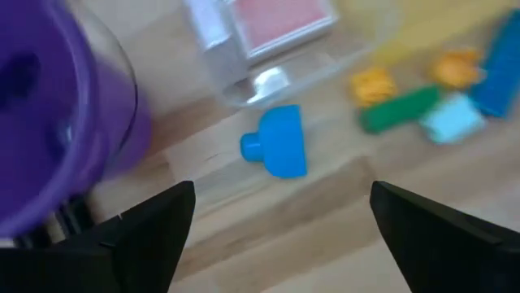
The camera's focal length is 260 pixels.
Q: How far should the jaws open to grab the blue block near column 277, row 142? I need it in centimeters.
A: 5.8 centimeters
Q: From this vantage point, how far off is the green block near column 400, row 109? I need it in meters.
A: 0.228 meters
